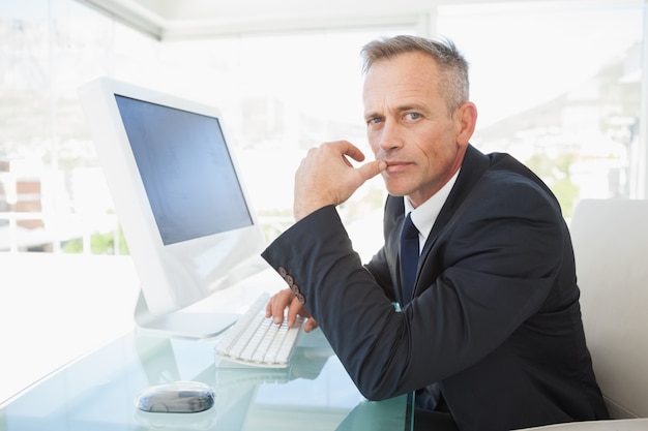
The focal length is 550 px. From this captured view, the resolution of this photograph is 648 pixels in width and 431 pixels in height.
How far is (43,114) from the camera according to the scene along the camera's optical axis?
152 inches

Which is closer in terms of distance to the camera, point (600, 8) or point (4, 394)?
point (4, 394)

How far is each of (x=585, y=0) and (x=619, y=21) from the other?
55 centimetres

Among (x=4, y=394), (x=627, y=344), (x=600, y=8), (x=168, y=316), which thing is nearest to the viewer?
(x=627, y=344)

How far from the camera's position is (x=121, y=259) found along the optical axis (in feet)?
11.7

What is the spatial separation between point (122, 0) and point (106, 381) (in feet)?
14.0

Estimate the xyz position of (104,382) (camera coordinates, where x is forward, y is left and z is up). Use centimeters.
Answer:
(102, 41, -31)

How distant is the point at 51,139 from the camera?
13.0 feet

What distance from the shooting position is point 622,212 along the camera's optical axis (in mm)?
1206

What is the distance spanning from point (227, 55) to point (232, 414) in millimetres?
4886

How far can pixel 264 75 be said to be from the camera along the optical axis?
17.3ft

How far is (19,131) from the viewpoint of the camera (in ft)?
12.0

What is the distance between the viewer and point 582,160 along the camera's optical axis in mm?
4957

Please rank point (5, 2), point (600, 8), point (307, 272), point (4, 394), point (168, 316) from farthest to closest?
point (600, 8)
point (5, 2)
point (4, 394)
point (168, 316)
point (307, 272)

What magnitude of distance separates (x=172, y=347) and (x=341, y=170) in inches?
22.9

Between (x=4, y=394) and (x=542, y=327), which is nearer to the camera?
(x=542, y=327)

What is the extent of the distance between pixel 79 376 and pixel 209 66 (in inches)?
186

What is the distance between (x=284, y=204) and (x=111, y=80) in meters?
4.27

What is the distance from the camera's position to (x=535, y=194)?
94cm

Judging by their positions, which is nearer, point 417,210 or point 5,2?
point 417,210

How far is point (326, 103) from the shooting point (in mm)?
5094

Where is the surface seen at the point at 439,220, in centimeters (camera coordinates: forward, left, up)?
(106, -22, -1)

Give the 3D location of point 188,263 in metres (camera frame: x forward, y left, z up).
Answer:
(1.10, 0.27, -0.10)
